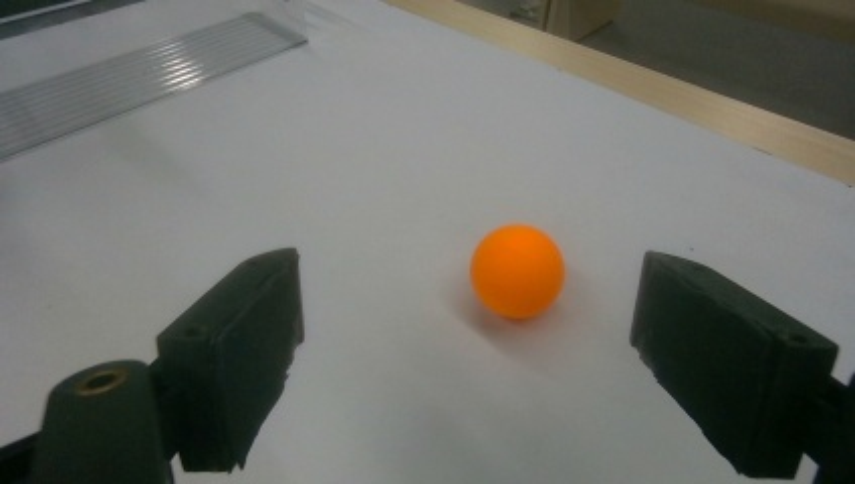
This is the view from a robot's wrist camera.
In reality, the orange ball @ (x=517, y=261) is 3.8 cm wide.
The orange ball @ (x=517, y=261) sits 17.9 cm from the camera.
